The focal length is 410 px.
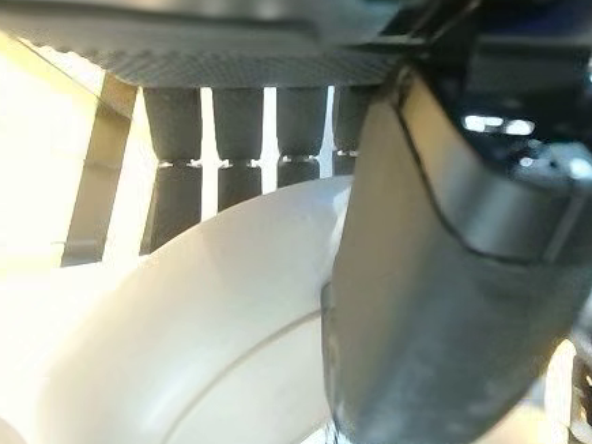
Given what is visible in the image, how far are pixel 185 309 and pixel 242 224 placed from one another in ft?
0.07

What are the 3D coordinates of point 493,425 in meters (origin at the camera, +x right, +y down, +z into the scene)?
(0.038, 0.039, 0.084)

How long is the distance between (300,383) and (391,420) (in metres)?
0.03

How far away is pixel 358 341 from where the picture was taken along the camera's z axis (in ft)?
0.24

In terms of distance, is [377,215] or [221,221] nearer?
[377,215]

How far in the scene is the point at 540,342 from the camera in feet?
0.21

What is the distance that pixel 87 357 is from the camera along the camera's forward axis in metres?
0.09

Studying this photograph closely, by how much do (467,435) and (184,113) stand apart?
0.11 m

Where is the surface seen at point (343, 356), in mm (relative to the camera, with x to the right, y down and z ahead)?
(9, 25, 80)

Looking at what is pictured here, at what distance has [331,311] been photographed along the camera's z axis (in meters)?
0.08

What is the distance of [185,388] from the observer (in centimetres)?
9.0

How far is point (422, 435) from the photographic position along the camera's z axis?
0.08 metres

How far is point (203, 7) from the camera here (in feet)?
0.17

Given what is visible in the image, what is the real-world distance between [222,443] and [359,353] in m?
0.06

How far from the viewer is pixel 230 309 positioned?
0.09m

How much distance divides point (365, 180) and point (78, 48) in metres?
0.05

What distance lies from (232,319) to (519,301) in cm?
5.2

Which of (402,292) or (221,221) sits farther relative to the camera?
(221,221)

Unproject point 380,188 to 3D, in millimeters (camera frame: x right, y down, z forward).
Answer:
(12, -5, 61)

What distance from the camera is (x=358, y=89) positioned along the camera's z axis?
11.8 cm

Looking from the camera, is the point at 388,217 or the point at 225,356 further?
the point at 225,356
